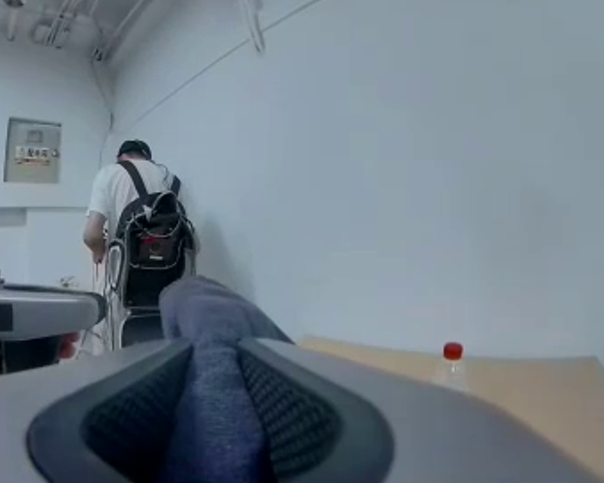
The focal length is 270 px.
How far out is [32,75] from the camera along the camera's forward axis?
1.318 meters

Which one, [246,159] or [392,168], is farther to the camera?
[246,159]

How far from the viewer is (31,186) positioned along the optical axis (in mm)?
1448

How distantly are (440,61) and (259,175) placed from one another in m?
0.863

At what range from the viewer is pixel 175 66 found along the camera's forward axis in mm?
1469

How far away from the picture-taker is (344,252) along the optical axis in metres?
1.065

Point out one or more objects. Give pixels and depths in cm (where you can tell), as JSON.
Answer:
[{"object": "cloth", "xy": [205, 448], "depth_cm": 7.7}, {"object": "backpack", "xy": [139, 234]}]

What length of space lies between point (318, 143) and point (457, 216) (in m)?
0.570

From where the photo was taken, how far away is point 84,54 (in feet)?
5.721

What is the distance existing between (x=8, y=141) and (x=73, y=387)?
270.4cm

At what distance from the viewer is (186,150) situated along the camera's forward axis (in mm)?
1481

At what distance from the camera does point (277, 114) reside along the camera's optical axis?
1140 mm

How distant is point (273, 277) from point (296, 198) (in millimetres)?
370

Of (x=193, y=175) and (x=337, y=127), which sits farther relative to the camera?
(x=193, y=175)

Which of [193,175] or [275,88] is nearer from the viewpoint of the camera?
[275,88]

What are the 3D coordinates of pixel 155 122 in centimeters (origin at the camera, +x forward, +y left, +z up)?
(163.2, 103.0, 88.1)

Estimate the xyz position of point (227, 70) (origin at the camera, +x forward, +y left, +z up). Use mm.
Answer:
(1251, 360, 936)

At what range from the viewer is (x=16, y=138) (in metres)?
1.293
